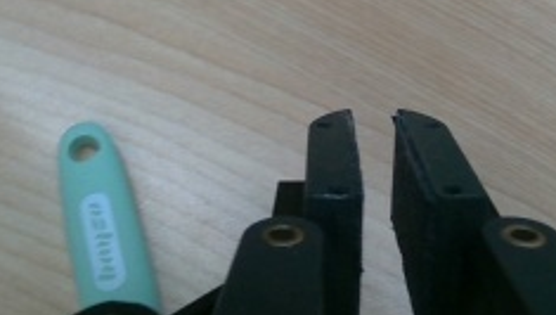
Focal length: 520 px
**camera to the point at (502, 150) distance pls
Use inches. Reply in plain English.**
Close to 6.1 in.

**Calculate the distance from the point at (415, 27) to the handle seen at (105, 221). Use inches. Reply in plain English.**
They're about 4.5 in apart.

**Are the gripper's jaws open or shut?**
The gripper's jaws are open, with a gap between them.

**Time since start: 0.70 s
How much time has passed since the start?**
0.70 s have passed since the start.

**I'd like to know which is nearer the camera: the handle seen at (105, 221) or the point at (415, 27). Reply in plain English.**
The handle seen at (105, 221) is nearer the lens.

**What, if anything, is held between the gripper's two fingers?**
Nothing

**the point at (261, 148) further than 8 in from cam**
Nope.

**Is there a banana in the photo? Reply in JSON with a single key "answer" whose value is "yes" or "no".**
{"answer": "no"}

